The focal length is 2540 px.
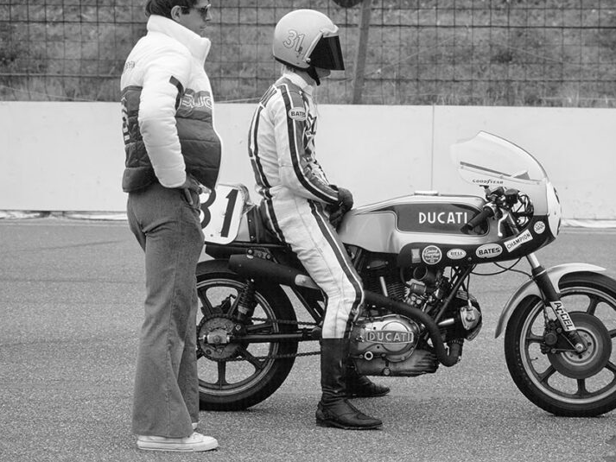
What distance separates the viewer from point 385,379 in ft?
44.3

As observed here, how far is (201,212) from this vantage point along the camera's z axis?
1149 cm

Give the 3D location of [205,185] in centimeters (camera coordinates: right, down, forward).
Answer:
(-43, -19, 1054)

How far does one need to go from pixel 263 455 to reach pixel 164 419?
43 centimetres

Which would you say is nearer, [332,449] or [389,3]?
[332,449]

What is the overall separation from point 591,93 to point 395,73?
3.48 meters

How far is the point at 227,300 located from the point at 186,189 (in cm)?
166

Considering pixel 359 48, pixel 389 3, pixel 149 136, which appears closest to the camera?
pixel 149 136

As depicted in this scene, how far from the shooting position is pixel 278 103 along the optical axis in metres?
11.2

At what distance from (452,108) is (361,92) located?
2605 millimetres

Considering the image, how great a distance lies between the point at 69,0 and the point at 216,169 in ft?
88.1

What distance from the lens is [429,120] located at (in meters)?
25.8

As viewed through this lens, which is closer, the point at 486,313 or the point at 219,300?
the point at 219,300

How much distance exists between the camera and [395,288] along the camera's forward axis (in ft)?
38.5

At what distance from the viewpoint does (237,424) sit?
11.6 meters

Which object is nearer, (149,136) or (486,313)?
(149,136)

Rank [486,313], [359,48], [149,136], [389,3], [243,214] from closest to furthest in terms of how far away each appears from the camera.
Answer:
[149,136]
[243,214]
[486,313]
[359,48]
[389,3]

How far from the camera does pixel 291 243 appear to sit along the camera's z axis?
11401mm

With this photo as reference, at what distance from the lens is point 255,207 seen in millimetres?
11928

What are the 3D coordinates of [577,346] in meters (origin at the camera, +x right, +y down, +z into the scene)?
(1.24, 0.53, 11.66)

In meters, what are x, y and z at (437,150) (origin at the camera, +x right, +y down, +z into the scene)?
(1.31, -0.81, 25.76)

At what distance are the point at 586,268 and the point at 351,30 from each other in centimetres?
2390

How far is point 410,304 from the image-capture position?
11626mm
